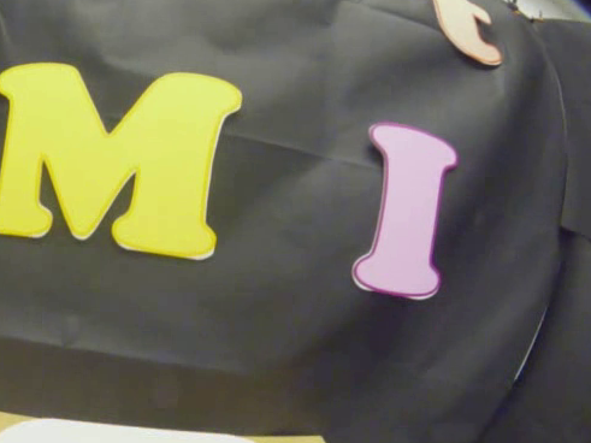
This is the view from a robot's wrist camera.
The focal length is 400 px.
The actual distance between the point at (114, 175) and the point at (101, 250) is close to 4.8 inches.
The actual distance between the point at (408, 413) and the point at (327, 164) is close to 21.6 inches.
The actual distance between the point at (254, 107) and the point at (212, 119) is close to 2.5 inches.
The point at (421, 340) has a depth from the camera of 25.7 inches.
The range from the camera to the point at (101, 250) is 18.9 inches.
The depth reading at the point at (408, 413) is 26.5 inches.
